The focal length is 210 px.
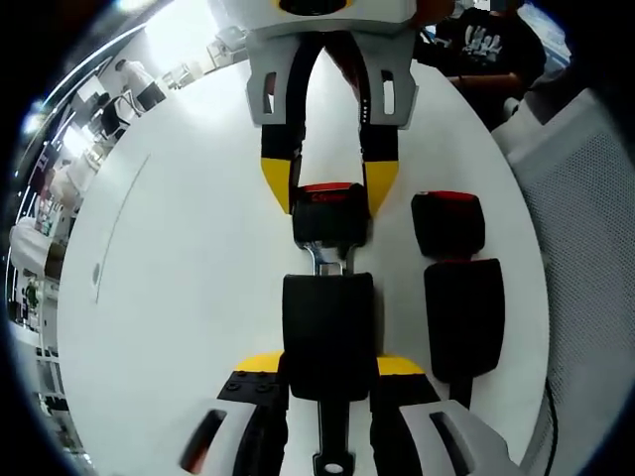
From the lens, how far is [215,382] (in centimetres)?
12.2

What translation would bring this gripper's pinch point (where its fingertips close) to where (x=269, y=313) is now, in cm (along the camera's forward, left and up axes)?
(2.2, 4.4, 1.6)

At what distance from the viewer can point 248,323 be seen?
13.6cm

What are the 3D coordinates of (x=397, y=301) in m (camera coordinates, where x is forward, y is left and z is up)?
(0.131, -0.046, -0.033)

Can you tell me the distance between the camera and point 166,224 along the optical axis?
0.180 meters

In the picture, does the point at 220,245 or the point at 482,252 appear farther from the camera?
the point at 220,245

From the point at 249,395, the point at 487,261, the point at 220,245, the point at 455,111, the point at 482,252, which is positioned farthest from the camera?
the point at 455,111

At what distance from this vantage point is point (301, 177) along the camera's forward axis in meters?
0.174

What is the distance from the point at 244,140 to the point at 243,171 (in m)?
0.054

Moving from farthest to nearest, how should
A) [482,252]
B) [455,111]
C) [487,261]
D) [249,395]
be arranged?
1. [455,111]
2. [482,252]
3. [487,261]
4. [249,395]

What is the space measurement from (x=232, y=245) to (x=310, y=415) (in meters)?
0.141

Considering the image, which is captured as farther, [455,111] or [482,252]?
[455,111]

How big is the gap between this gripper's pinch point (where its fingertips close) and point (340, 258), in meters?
0.060

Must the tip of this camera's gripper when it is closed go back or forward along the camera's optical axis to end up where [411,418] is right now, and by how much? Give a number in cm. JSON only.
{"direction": "back", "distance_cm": 7.0}

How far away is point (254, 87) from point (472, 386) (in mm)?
247

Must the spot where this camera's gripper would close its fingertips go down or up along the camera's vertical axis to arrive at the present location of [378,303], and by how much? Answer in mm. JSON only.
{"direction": "up", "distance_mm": 25}

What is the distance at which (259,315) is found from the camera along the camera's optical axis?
0.138 meters

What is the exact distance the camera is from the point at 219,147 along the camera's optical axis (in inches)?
8.23

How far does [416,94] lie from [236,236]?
165 mm

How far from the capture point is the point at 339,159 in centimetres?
17.7

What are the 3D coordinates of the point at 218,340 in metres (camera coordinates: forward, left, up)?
(0.134, 0.082, -0.066)

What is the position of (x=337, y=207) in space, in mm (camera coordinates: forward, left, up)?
(134, -7, 29)

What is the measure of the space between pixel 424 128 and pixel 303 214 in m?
0.172

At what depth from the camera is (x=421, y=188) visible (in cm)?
15.8

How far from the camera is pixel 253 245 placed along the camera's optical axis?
0.156 m

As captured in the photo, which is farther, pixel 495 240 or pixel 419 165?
pixel 419 165

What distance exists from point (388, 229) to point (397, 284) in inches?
1.59
